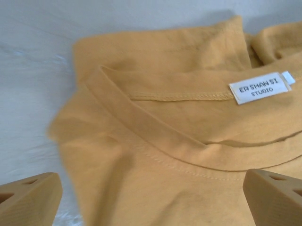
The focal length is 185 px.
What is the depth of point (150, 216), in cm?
11.8
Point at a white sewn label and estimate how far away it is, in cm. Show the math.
Position in the image: (259, 87)
Opposite edges: (233, 94), (294, 78)
Size in pixels = sqrt((294 - 233)^2 + (94 - 78)^2) = 63 px
True size: about 4.7 cm
Distance from the camera = focal length * true size / size in pixels = 185 * 4.7 / 63 = 13.8 cm
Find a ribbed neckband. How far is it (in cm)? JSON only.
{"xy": [165, 136], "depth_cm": 11.8}
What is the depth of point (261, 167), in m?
0.126
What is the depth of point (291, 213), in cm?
6.4
